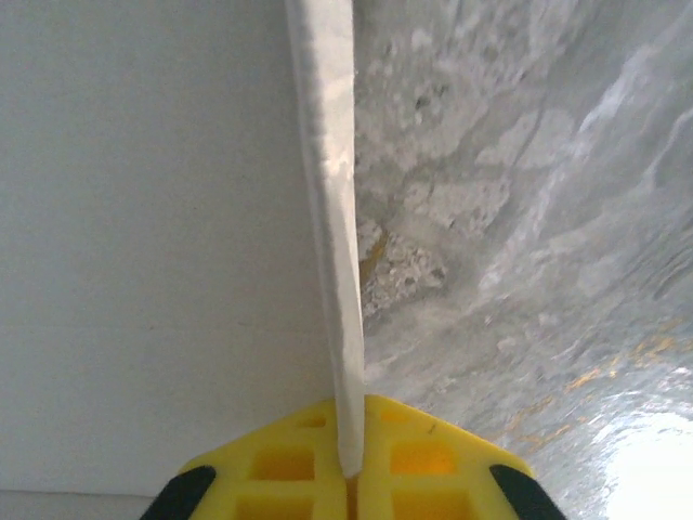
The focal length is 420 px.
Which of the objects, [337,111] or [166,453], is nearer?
[337,111]

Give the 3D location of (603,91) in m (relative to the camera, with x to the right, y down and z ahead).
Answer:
(0.044, -0.029, 0.071)

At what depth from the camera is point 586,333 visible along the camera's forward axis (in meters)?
0.106

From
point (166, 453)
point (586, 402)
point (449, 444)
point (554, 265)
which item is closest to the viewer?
point (449, 444)

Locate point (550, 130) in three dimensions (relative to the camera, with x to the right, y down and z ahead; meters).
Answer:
(0.037, -0.024, 0.076)

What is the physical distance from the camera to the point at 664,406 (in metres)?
0.123

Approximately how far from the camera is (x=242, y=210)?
8.9cm

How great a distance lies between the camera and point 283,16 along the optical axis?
0.223 feet

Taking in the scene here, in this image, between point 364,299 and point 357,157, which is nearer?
point 357,157

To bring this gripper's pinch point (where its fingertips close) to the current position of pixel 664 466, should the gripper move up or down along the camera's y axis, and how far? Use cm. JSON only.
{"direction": "down", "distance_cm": 3.5}

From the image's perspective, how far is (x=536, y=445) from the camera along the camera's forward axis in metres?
0.138

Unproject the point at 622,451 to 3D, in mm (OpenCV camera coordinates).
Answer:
(91, 63, 138)

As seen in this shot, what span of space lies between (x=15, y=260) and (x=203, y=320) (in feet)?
0.149

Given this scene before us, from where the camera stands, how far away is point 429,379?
0.120 m

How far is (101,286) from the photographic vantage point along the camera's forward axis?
0.103 m

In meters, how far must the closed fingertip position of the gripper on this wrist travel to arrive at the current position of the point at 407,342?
0.027

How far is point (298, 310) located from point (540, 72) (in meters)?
0.071

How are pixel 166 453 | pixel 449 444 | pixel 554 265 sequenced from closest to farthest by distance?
1. pixel 449 444
2. pixel 554 265
3. pixel 166 453

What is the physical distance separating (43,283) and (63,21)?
0.063 m

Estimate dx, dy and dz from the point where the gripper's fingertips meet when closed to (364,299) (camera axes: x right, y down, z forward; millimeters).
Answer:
(3, -26, 10)

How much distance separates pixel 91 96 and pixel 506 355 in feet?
0.365

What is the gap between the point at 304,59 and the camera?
0.071 metres

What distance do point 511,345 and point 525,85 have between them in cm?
6.6

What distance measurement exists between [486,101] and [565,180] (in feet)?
0.077

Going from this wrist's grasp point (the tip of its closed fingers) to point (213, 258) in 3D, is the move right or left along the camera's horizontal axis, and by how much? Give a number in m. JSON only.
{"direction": "left", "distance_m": 0.032}

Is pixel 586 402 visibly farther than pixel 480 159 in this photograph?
Yes

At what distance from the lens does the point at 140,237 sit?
0.309ft
